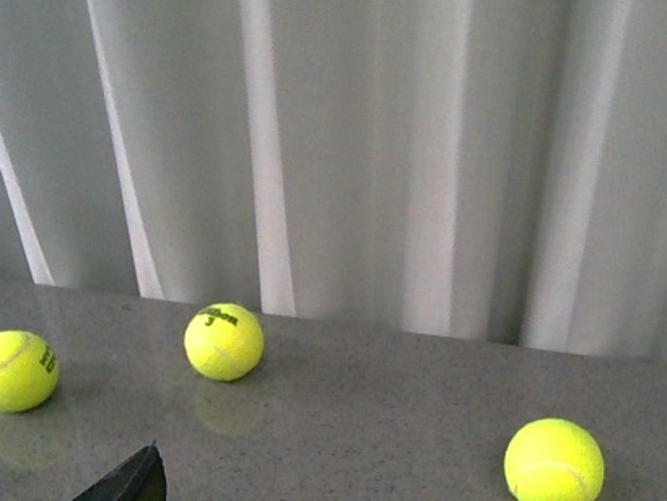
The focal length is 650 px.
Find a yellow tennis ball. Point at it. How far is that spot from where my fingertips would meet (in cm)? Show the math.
Where the fingertips would meet: at (422, 469), depth ≈ 10.0 cm
Yellow tennis ball: at (553, 461), depth ≈ 43.0 cm
Forward = object depth - fingertip depth = 43.0 - 10.0 = 33.0 cm
Right of the fingertips ≈ 11.3 cm
Down from the fingertips ≈ 6.9 cm
Distance = √(forward² + right² + down²) = √(33.0² + 11.3² + 6.9²) = 35.6 cm
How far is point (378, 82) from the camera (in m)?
0.57
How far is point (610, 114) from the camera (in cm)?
51.9
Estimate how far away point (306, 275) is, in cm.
66.2
